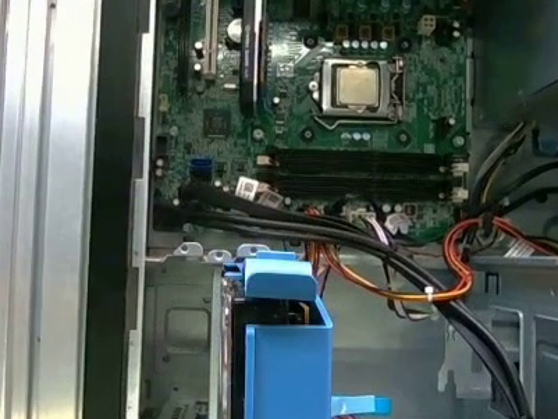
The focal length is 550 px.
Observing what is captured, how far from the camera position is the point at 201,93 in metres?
0.43

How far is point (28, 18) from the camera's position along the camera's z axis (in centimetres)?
44.7

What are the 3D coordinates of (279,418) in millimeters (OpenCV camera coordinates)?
(0, 45, 118)

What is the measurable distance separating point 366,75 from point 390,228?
12.1cm

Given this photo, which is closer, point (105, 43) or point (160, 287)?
point (105, 43)

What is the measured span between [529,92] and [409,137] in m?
0.09

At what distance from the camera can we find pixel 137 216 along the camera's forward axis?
273 mm

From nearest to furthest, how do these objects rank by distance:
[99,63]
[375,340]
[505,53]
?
[99,63] → [505,53] → [375,340]

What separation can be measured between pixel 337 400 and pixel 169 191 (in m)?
0.23

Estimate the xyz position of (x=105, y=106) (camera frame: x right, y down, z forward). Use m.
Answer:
(-0.087, -0.051, 0.269)

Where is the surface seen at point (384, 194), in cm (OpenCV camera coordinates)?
(8.0, -1.1, 43.0)

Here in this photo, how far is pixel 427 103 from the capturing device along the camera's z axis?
0.45m

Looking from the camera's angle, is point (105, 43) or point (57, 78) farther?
point (57, 78)

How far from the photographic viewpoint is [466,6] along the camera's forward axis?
1.493 ft

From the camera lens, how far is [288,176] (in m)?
0.43

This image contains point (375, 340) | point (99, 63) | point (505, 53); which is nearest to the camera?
point (99, 63)

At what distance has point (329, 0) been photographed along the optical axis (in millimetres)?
446

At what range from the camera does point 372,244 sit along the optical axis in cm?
36.7

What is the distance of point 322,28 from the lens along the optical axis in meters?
0.44

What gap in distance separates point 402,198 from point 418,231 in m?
0.03

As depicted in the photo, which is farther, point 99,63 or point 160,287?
point 160,287

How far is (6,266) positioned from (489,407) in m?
0.38

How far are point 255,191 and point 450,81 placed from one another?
0.20 meters
